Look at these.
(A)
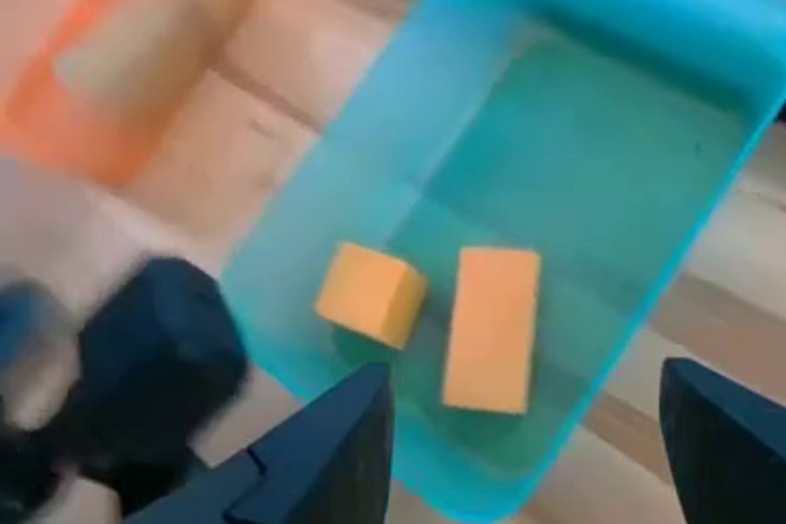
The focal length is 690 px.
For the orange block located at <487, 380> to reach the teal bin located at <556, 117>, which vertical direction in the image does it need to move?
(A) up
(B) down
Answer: A
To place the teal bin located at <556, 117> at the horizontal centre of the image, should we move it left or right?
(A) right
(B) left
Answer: B
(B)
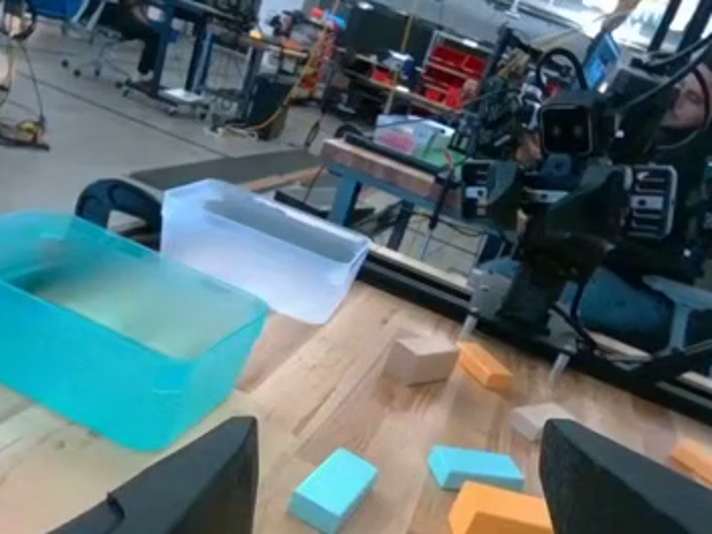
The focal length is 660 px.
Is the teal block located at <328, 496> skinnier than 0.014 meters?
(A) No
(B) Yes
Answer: A
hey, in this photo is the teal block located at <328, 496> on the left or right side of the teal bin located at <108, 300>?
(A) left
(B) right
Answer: B
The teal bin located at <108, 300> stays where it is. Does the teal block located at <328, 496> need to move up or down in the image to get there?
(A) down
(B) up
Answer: B
